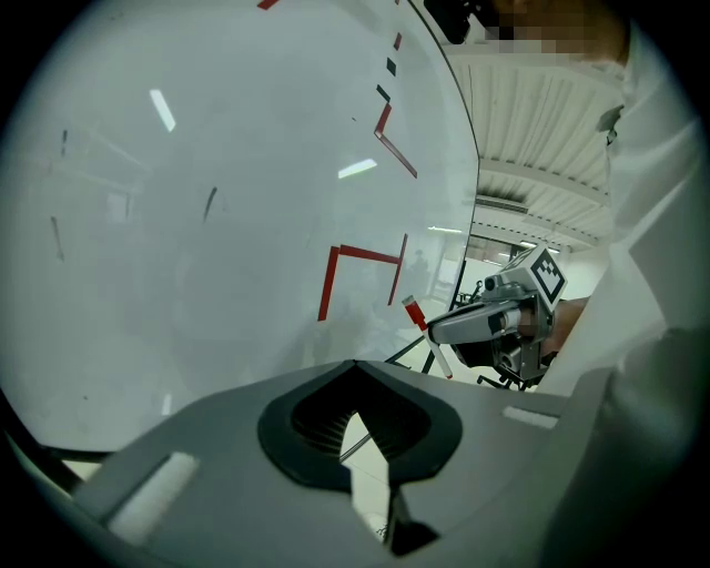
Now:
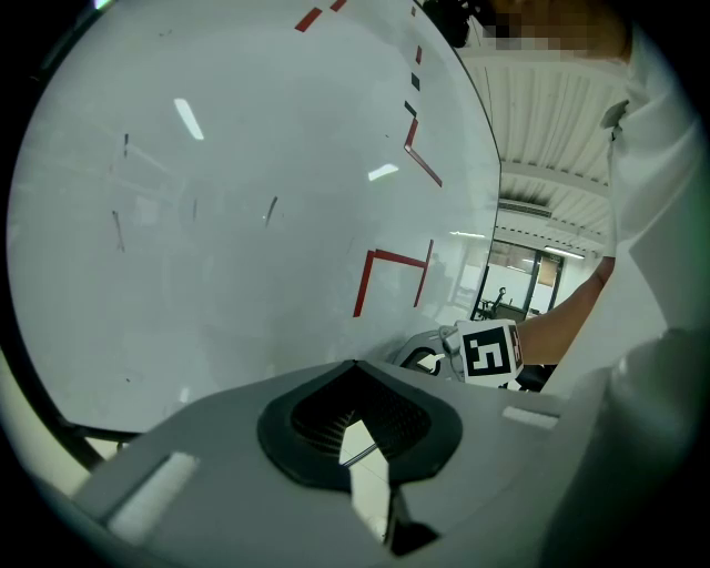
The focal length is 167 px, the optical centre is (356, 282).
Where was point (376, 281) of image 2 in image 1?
[343, 278]
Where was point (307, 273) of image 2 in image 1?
[262, 273]
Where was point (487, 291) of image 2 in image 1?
[464, 284]
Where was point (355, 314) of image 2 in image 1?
[321, 316]
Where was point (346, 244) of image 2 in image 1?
[307, 239]
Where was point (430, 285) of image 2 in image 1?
[407, 280]
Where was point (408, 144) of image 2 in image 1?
[379, 130]
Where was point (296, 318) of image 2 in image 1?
[253, 324]
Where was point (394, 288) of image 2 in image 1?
[365, 286]
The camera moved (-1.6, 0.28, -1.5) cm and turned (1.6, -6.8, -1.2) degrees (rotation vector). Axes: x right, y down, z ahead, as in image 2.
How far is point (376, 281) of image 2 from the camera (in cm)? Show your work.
Same point in image 1: (343, 278)
Lens distortion: small
With the camera's turn undone = (343, 278) rotated by (-1.6, 6.8, 1.2) degrees = (363, 283)
Disparity in x = 363 − 376 = -13 px
Pixels from centre = 363 − 356 = 7 px
Depth = (focal length × move right − pixels from centre × move ahead) / disparity = (167 × (-1.6) − 7 × (-1.5)) / (-13) = (-267.2 − (-10.5)) / (-13) = -256.7 / (-13) = 19.7 cm
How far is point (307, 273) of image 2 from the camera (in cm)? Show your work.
Same point in image 1: (262, 273)
Lens distortion: too large to triangulate
Depth ≈ 14.3 cm
